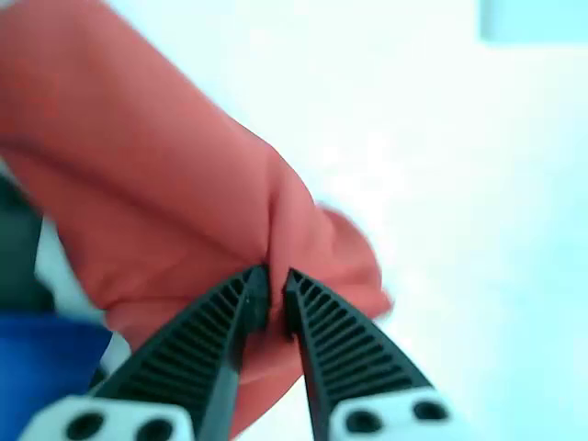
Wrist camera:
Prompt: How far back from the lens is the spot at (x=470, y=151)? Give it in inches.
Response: 8.2 inches.

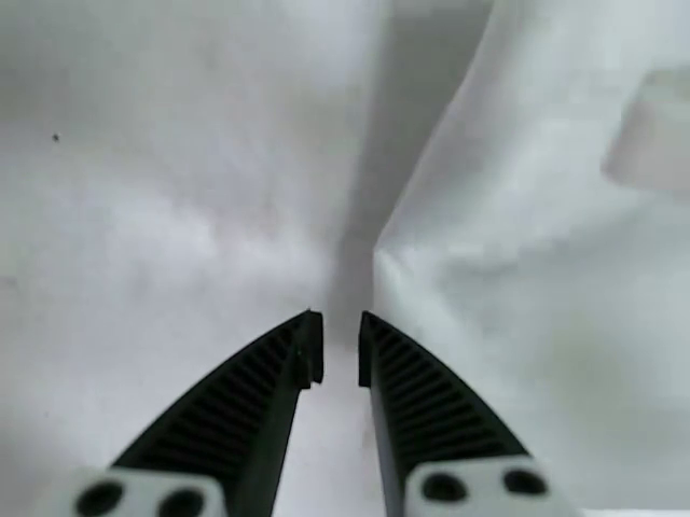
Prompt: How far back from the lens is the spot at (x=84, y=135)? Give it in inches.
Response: 4.9 inches.

